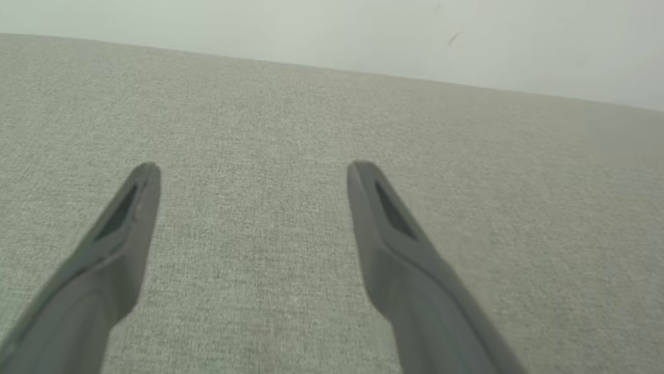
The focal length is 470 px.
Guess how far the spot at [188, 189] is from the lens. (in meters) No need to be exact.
0.25 m, roughly.
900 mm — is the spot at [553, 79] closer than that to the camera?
Yep.
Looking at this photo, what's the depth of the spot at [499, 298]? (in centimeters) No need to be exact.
25 cm.
